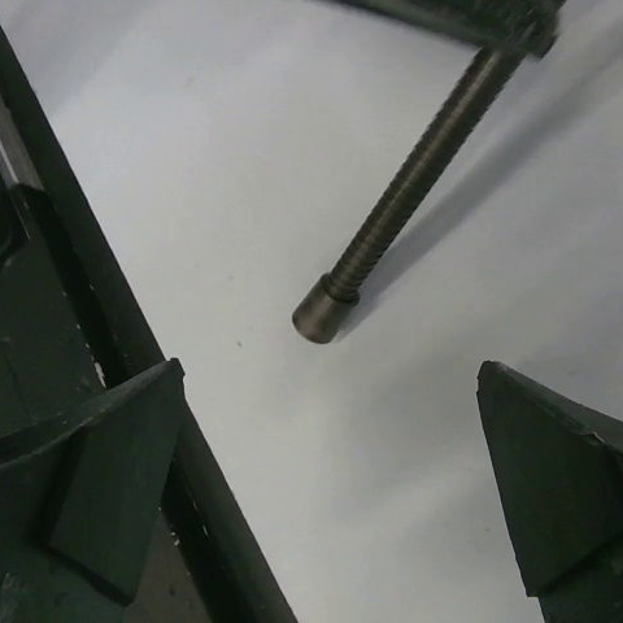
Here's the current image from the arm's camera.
[request] What is the forward (approach-axis) distance from the jaw tips to the dark ribbed hose at pixel (491, 68)?
A: 8.9 cm B: 4.6 cm
[reply] A
[request] is the dark ribbed hose at pixel (491, 68) on the gripper's right side
A: Yes B: No
[reply] A
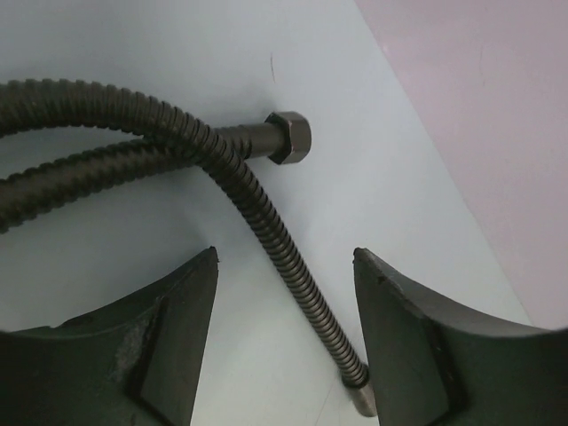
[request] What is the forward (approach-axis) distance from the jaw tips to the grey metal fitting at pixel (295, 126)?
A: 5.1 cm B: 9.9 cm
[reply] A
[request] is the black hose at pixel (32, 104) on the gripper's right side
A: No B: Yes
[reply] A
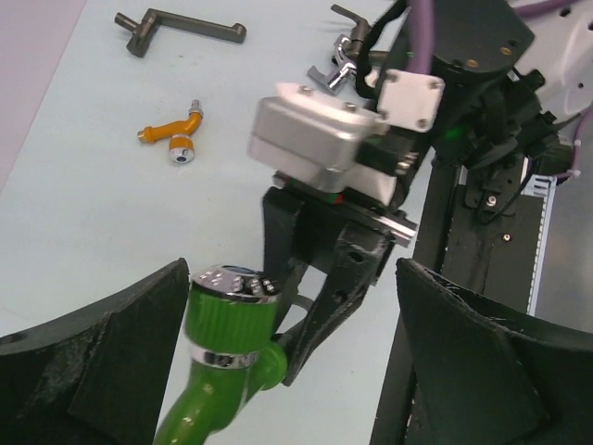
[request] is the bright green plastic faucet at pixel (237, 363) on the gripper's right side
A: Yes B: No
[reply] B
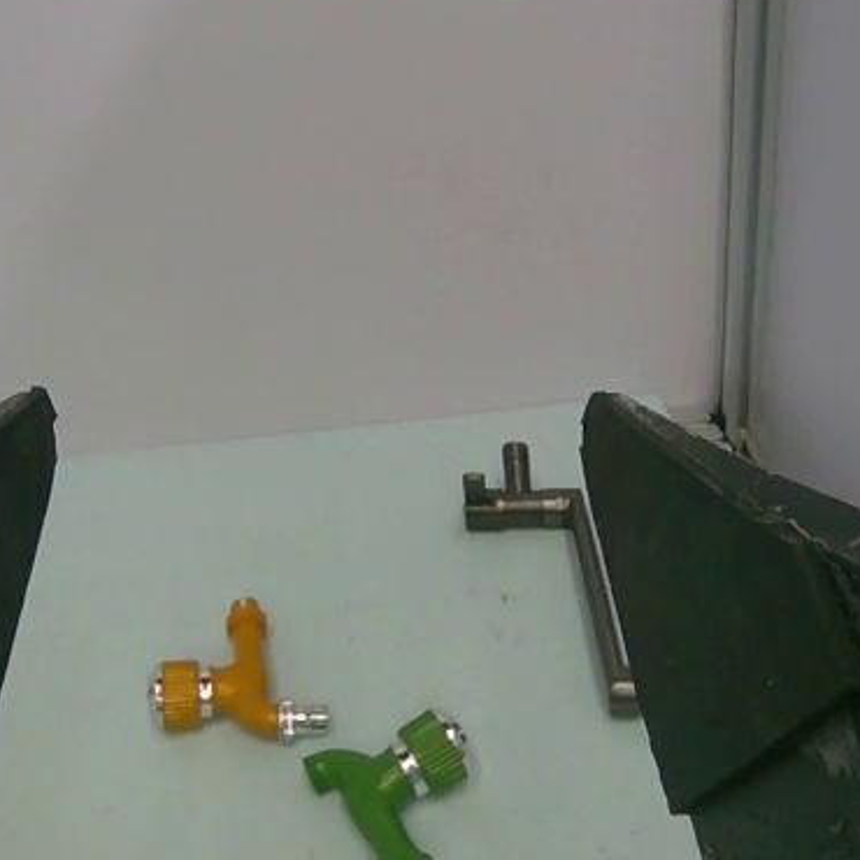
[request] is the orange faucet at pixel (187, 696) on the gripper's right side
A: Yes B: No
[reply] B
